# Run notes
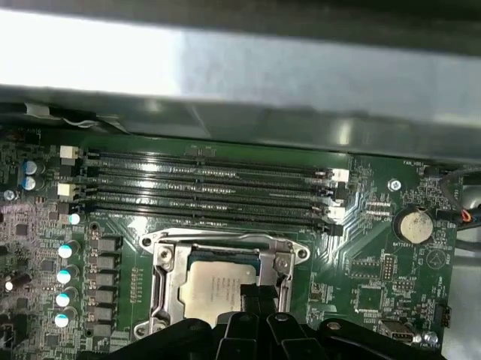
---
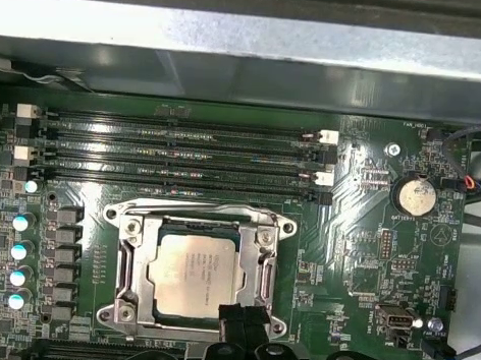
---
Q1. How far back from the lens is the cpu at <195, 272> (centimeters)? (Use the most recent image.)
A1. About 21.3 cm from the camera.

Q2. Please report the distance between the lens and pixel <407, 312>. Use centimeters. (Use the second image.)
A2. It's 22.6 cm away.

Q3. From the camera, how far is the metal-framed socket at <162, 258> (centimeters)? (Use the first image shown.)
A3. Somewhere near 17.6 cm.

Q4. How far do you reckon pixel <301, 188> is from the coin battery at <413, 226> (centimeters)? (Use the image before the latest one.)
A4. Somewhere around 7.2 cm.

